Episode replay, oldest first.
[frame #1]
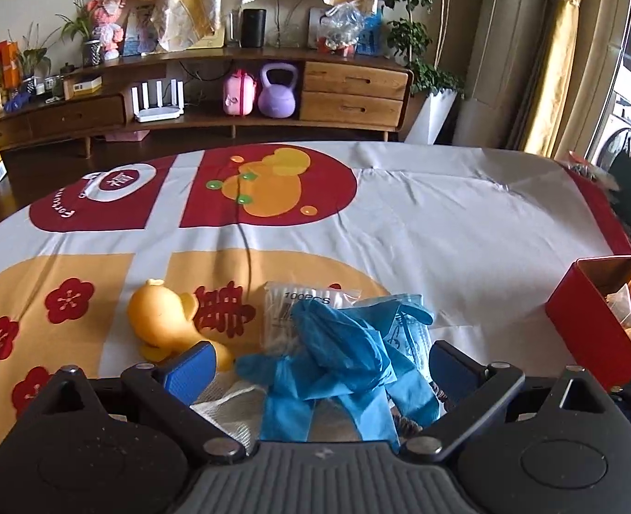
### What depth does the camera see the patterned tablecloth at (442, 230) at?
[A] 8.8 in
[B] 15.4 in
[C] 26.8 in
[B]

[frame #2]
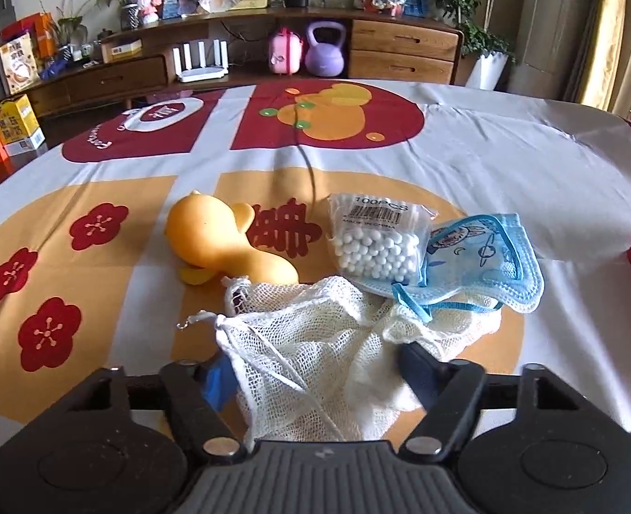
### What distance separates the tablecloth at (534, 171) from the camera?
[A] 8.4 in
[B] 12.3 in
[B]

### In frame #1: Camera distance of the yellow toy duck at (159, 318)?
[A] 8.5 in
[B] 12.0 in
[A]

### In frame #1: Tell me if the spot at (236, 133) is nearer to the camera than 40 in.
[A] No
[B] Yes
[A]

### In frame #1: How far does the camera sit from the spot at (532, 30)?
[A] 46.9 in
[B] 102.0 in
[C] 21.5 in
[A]

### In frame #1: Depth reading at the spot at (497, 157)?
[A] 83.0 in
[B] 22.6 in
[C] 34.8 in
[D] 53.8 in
[B]

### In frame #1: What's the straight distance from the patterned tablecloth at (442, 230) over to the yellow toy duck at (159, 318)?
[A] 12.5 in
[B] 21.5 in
[A]

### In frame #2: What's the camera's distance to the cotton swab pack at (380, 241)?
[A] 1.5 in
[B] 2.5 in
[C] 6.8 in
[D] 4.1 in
[C]

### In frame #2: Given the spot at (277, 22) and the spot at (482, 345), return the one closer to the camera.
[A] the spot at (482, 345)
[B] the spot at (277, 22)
[A]

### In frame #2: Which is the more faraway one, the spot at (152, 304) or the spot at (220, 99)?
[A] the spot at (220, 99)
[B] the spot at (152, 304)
[A]

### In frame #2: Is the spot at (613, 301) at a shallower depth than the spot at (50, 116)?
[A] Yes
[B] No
[A]

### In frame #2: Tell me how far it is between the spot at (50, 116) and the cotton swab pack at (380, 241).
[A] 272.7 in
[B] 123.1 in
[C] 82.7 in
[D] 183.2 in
[C]

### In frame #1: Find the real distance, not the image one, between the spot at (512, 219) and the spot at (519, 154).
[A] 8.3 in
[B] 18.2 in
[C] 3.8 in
[A]

